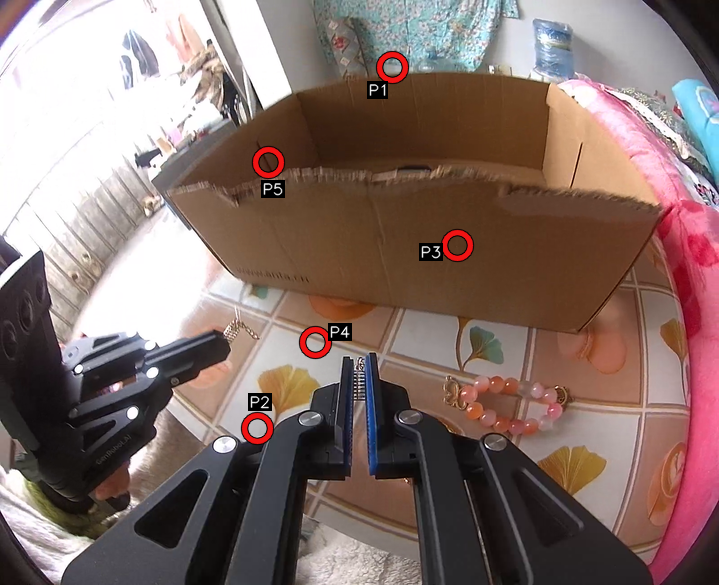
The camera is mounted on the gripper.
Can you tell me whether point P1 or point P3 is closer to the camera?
point P3
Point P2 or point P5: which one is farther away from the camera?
point P5
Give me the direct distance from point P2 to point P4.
7.7 cm
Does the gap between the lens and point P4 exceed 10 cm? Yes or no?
yes
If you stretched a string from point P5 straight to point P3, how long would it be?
23.6 cm
